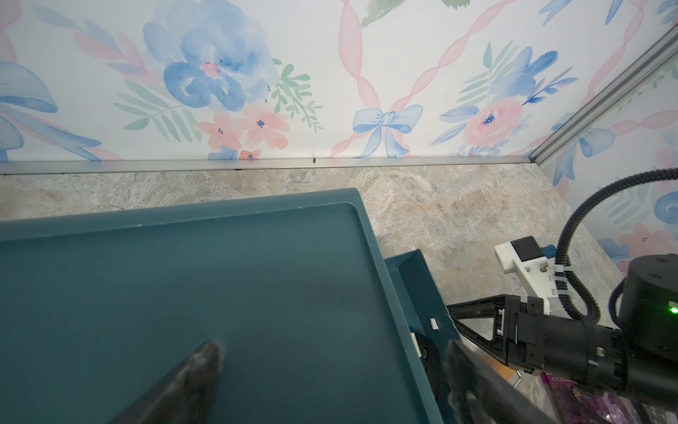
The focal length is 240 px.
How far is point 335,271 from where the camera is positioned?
0.405 feet

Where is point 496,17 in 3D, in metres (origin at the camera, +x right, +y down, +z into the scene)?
(0.241, -0.275, 0.351)

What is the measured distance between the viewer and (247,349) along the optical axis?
0.098 meters

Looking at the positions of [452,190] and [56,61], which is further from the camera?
[452,190]

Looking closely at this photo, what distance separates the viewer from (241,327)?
4.01 inches

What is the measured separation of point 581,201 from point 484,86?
1.330 ft

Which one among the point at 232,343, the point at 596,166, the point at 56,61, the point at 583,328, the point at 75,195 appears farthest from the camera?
the point at 596,166

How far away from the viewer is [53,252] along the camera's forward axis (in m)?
0.101

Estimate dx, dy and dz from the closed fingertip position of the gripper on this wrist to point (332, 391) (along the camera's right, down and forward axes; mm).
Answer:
(-1, 18, 3)

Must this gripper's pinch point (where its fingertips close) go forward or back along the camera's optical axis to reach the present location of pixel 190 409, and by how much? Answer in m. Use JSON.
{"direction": "back", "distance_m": 0.018}

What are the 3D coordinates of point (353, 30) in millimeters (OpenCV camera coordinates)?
(26, -236, 321)

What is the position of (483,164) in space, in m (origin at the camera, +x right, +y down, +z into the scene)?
(0.357, -0.115, 0.567)

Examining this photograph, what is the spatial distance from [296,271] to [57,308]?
94 millimetres

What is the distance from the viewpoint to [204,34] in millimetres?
287

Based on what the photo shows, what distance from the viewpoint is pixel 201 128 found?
377 millimetres

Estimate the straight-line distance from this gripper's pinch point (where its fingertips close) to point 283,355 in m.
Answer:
0.023

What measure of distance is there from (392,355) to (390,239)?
303 millimetres

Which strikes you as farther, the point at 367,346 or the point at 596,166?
the point at 596,166

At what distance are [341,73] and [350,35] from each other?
0.048 meters

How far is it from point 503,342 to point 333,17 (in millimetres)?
408

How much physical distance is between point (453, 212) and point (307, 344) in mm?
441

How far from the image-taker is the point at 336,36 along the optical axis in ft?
1.058

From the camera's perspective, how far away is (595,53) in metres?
0.440

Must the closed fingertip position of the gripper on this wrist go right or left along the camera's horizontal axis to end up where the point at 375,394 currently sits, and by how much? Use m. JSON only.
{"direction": "right", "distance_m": 0.018}

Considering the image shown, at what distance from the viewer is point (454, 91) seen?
0.438m

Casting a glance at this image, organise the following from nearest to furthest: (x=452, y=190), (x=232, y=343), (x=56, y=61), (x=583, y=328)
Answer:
(x=232, y=343), (x=583, y=328), (x=56, y=61), (x=452, y=190)

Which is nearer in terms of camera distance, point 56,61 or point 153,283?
point 153,283
